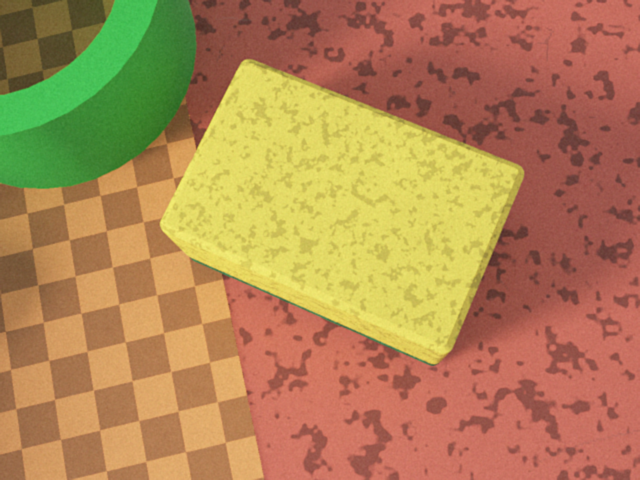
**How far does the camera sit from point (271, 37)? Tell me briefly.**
28 centimeters, roughly.

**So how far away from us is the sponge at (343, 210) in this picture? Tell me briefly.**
It's roughly 22 centimeters from the lens.

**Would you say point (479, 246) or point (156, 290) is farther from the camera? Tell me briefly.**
point (156, 290)

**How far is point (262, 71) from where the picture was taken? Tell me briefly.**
Looks like 23 centimeters.

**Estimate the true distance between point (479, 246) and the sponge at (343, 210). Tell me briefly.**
Around 4 centimeters, point to point.

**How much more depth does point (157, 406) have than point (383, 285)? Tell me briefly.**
Just about 4 centimeters.

